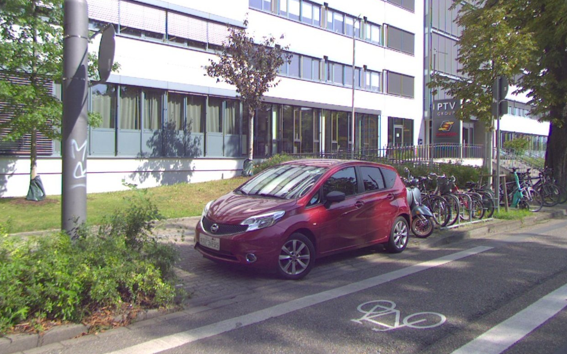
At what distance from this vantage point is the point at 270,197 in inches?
243

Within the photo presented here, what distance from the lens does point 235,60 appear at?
16.4 m

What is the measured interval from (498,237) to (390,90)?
2375cm

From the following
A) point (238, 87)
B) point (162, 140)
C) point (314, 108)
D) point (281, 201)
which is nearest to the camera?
point (281, 201)

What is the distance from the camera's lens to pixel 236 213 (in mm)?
5918

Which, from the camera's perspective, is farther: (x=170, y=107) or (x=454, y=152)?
(x=454, y=152)

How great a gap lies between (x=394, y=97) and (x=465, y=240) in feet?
80.0

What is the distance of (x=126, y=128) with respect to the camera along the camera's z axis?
52.8 feet

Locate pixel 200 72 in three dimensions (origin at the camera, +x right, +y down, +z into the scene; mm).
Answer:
(-3428, -4123, 18148)

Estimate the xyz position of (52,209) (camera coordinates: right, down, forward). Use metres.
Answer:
(-5.41, 0.75, 10.07)

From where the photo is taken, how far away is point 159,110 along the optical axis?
1723cm

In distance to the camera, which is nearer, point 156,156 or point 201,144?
point 156,156

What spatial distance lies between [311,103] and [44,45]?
682 inches

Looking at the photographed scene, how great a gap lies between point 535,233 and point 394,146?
1810 cm

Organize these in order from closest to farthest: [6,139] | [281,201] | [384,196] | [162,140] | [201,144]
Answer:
[281,201] → [384,196] → [6,139] → [162,140] → [201,144]

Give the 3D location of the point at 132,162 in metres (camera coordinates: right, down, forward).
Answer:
(-5.61, -0.49, 16.19)

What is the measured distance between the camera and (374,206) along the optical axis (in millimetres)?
7200

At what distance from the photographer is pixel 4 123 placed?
1112cm

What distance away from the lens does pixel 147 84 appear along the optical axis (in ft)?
53.8

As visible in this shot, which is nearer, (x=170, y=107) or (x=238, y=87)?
(x=238, y=87)

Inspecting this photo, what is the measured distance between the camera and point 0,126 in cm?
1108

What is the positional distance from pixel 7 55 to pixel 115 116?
6.23 meters

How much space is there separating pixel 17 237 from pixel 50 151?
7.38 metres
